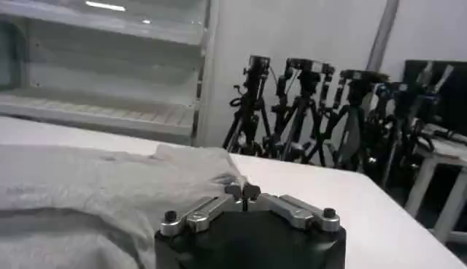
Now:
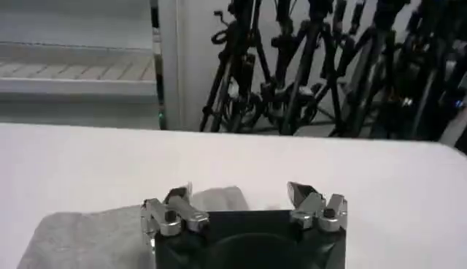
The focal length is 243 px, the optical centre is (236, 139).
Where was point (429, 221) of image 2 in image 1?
[328, 195]
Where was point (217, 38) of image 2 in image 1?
[234, 102]
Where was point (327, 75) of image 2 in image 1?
[316, 137]
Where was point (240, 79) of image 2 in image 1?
[247, 132]
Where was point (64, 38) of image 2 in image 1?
[127, 92]
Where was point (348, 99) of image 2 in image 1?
[333, 157]
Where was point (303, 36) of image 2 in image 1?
[296, 107]
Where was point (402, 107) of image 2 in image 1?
[369, 164]
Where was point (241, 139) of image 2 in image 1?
[242, 156]
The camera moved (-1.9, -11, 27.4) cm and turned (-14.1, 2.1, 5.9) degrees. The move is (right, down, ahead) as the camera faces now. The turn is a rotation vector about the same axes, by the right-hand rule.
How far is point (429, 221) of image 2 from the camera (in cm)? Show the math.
Match in image 1: (328, 195)
Lens distortion: small
Without the rotation = (328, 195) rotated by (14.1, -2.1, -5.9) degrees = (318, 125)
Shift in x = 318 − 429 = -111 px
Pixels from centre = 318 − 236 = 82 px
Depth = (focal length × move right − pixels from centre × move ahead) / shift = (243 × (-1.9) − 82 × 27.4) / (-111) = (-461.7 − 2246.8) / (-111) = -2708.5 / (-111) = 24.4 cm
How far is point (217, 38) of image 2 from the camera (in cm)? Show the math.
Match in image 1: (234, 102)
Lens distortion: small
Without the rotation = (234, 102) rotated by (14.1, -2.1, -5.9) degrees = (217, 38)
Shift in x = 217 − 217 = 0 px, too small to triangulate
Estimated depth ≈ 95.8 cm
